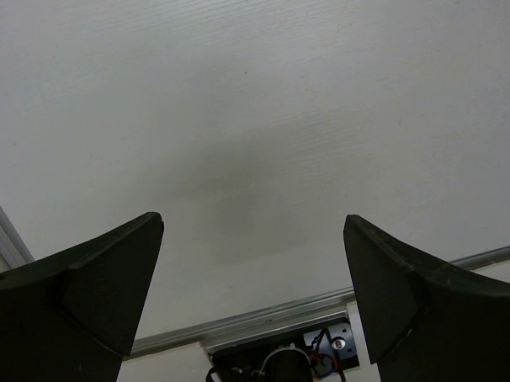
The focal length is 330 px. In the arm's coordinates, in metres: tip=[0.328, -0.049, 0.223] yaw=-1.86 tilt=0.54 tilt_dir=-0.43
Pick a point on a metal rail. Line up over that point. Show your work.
Metal rail: pixel (255, 324)
Going straight down, the gripper lands at: (243, 130)
Error right in the image ≈ 0.011 m
Error up in the image ≈ -0.269 m
Image right, in the arm's axes = (cos(yaw), sin(yaw)) = (cos(-1.86), sin(-1.86)) = (-0.285, -0.958)
Image up, in the arm's axes = (-sin(yaw), cos(yaw)) = (0.958, -0.285)
Move = error right × image right + error up × image up = 0.011 × (-0.285, -0.958) + (-0.269) × (0.958, -0.285) = (-0.261, 0.066) m
New position = tip + move = (0.328, -0.049) + (-0.261, 0.066) = (0.067, 0.017) m
Distance to move = √((-0.261)² + 0.066²) = 0.269 m
Lined up before moving (within 0.02 m)? 0.269 ≥ 0.02, so no
